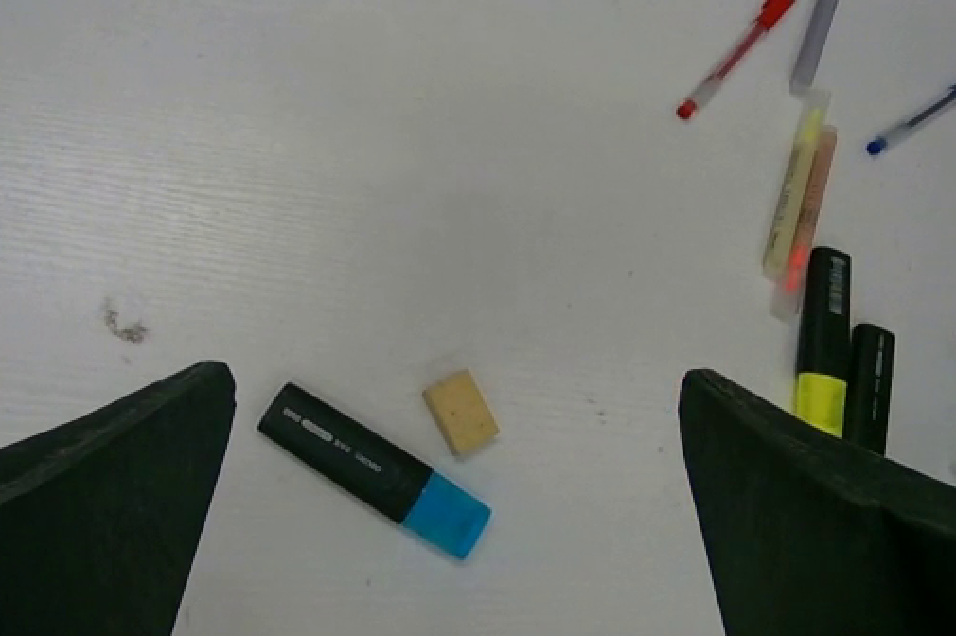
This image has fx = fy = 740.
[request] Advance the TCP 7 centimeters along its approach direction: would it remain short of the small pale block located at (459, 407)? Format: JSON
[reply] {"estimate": true}
